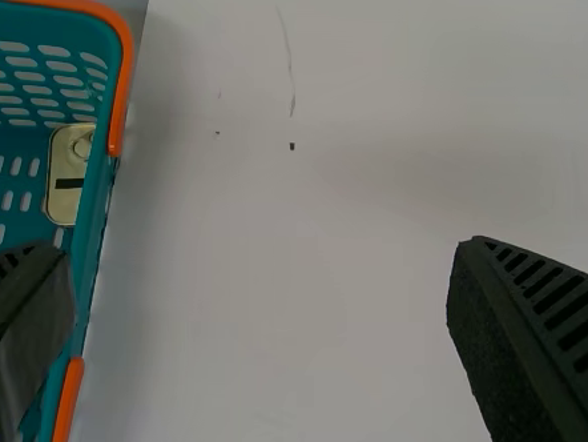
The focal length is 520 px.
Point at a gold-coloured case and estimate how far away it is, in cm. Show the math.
Pixel: (67, 192)
Edges: (54, 222), (74, 124)
Size in the image = √((74 − 54)² + (222 − 124)²) = 100 px
Actual size ≈ 9.7 cm
Depth = focal length × actual size / size in the image = 520 × 9.7 / 100 = 50.4 cm
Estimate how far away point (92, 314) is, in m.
0.35
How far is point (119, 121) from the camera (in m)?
0.33
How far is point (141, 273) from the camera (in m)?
0.36
